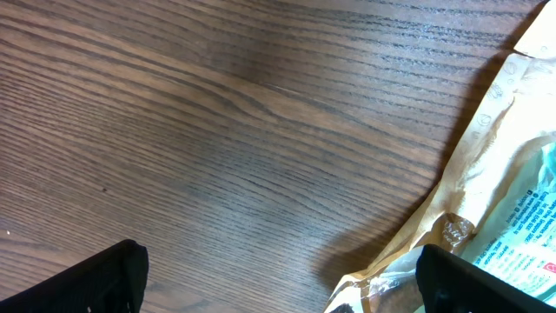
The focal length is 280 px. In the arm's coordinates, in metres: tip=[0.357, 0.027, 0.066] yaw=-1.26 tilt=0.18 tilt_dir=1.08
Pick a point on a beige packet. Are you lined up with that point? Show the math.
Beige packet: at (512, 125)
Going straight down, the gripper lands at: (293, 175)
Error right in the image ≈ 0.101 m
Error up in the image ≈ 0.036 m
Image right, in the arm's axes = (cos(yaw), sin(yaw)) = (cos(-1.26), sin(-1.26)) = (0.306, -0.952)
Image up, in the arm's axes = (-sin(yaw), cos(yaw)) = (0.952, 0.306)
Move = error right × image right + error up × image up = 0.101 × (0.306, -0.952) + 0.036 × (0.952, 0.306) = (0.065, -0.085) m
Goal = tip + move = (0.357, 0.027) + (0.065, -0.085) = (0.422, -0.058) m
Distance to move = √(0.065² + (-0.085)²) = 0.107 m
Lined up (within 0.02 m)? 0.107 ≥ 0.02, so no
